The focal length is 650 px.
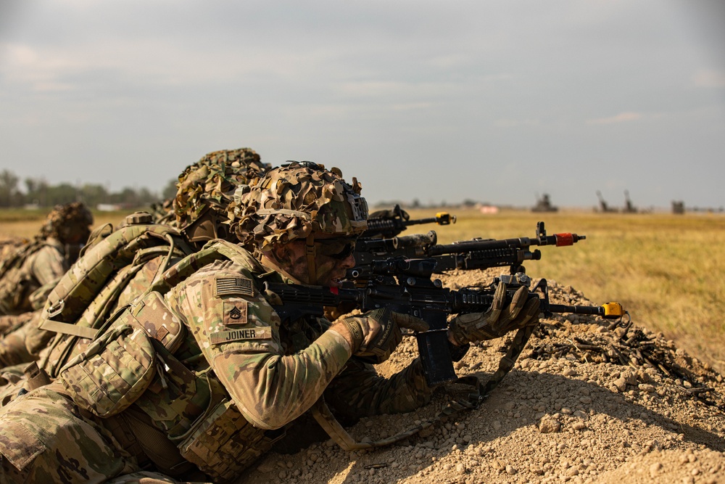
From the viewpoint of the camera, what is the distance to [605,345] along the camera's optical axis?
18.4 ft

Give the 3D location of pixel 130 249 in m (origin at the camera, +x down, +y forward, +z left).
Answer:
(0.07, 5.56, 1.98)

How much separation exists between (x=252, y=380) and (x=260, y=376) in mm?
48

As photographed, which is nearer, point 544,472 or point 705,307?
point 544,472

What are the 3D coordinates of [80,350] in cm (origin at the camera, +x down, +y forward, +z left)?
(85, 514, 222)

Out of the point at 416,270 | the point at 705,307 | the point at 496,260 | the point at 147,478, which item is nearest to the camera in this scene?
the point at 147,478

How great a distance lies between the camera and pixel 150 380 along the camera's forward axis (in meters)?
3.79

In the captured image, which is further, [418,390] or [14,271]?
[14,271]

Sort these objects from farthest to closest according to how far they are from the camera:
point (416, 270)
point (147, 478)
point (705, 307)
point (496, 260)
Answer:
point (705, 307)
point (496, 260)
point (416, 270)
point (147, 478)

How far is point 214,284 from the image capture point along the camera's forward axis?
371 centimetres

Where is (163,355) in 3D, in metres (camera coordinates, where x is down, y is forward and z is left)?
(0.67, 3.84, 1.17)

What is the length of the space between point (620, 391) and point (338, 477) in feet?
7.17

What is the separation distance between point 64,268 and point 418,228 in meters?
20.2

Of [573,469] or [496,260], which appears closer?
[573,469]

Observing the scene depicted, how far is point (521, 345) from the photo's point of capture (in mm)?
4766

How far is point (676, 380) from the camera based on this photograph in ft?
17.9

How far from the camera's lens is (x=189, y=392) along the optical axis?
12.9 ft

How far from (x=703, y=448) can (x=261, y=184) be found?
10.6 ft

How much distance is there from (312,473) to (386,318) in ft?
3.98

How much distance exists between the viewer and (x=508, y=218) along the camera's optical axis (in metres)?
47.6

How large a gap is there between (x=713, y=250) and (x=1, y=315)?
1407 cm

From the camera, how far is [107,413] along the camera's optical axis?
382 centimetres

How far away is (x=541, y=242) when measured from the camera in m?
5.82
